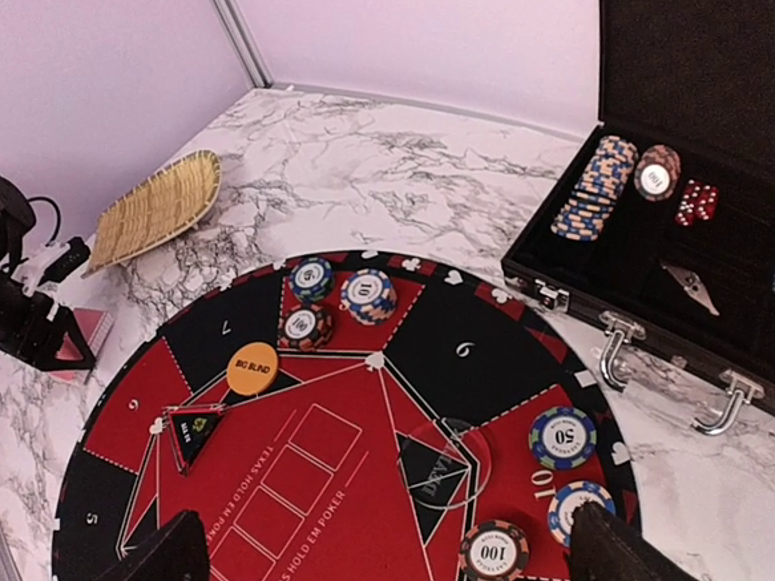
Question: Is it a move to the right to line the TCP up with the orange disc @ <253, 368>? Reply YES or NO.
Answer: NO

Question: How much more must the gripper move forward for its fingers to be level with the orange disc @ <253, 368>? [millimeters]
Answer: 246 mm

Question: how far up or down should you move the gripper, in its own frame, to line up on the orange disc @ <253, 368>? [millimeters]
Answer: Down 119 mm

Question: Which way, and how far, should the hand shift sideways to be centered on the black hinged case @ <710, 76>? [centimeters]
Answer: Right 26.7 cm

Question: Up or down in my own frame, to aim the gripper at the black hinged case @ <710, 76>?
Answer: Up

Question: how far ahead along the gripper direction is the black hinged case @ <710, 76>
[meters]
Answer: 0.269 m

